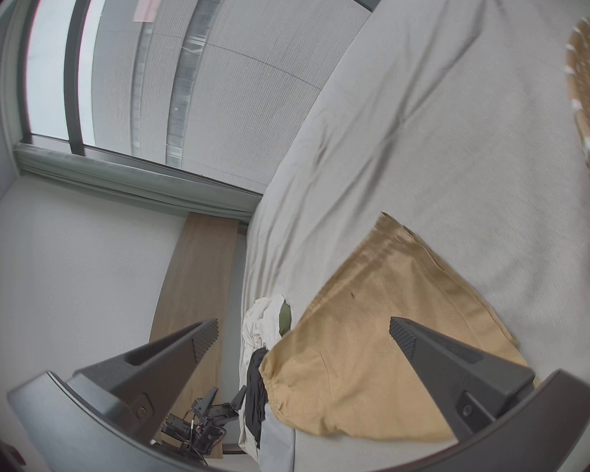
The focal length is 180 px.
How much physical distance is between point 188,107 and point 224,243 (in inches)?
35.14

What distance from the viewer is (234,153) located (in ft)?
3.551

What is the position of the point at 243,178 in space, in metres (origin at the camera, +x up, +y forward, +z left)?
(0.393, 1.232, 0.357)

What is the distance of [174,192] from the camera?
43.01 inches

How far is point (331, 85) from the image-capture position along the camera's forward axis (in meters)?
0.596

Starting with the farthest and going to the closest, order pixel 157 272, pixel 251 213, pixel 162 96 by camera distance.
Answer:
pixel 251 213 → pixel 157 272 → pixel 162 96

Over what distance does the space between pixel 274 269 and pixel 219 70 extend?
100.4cm

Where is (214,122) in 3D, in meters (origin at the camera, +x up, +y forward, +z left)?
(0.647, 0.918, 0.471)

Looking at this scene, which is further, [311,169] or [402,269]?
[311,169]

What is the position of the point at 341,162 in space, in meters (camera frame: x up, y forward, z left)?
(0.169, 0.401, -0.106)

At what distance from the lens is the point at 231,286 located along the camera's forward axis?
1146 millimetres

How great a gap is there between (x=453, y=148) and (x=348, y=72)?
555mm

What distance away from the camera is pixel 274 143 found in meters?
1.041

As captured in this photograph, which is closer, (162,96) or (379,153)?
(379,153)

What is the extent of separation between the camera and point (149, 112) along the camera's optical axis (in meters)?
0.805

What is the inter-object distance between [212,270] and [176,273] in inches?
8.89

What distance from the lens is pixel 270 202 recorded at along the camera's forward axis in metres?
0.966

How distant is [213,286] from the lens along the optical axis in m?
1.062

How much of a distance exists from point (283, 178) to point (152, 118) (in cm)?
92.4

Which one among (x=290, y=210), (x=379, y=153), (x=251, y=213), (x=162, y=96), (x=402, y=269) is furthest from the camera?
(x=251, y=213)

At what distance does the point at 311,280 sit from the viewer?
412mm

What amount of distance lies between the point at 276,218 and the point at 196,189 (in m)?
0.713
